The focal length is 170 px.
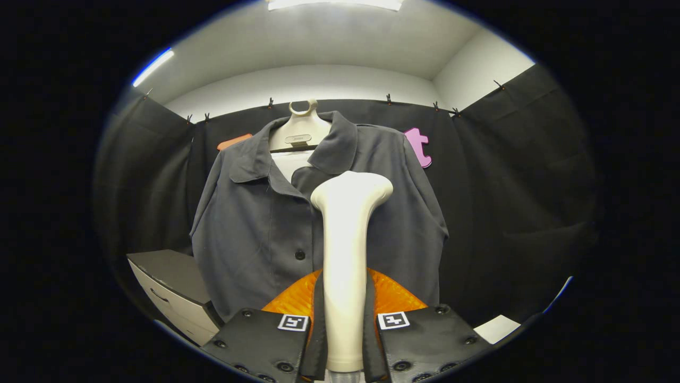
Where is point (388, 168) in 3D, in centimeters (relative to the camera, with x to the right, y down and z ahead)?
(7.2, -5.6, 27.4)

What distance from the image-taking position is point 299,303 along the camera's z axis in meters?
0.082

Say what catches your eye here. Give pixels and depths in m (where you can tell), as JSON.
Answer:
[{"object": "pale hanger", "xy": [303, 130]}, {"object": "dark grey shirt", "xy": [255, 229], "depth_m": 0.253}, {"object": "cream garment steamer", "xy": [346, 255], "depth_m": 0.116}, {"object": "small drawer cabinet", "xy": [172, 290]}]

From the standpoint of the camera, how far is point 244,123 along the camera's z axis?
94.9 cm

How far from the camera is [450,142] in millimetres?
913

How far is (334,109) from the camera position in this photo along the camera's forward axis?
963mm

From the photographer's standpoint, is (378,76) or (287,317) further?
(378,76)

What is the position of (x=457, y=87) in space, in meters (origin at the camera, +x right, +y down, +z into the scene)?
(1.269, -1.424, 1.224)

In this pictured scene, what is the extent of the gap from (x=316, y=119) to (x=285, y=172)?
15.7cm

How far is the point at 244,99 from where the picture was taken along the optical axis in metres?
1.224

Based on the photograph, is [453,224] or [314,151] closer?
[314,151]

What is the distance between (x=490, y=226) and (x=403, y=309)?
1.011 metres

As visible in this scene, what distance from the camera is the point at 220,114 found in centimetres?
107.9

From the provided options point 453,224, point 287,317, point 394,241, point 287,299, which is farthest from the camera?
point 453,224

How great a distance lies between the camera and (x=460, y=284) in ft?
2.447

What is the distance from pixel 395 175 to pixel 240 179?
26.6 centimetres

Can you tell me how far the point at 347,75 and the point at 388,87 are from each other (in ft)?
1.571

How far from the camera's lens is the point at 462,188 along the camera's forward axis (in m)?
0.861
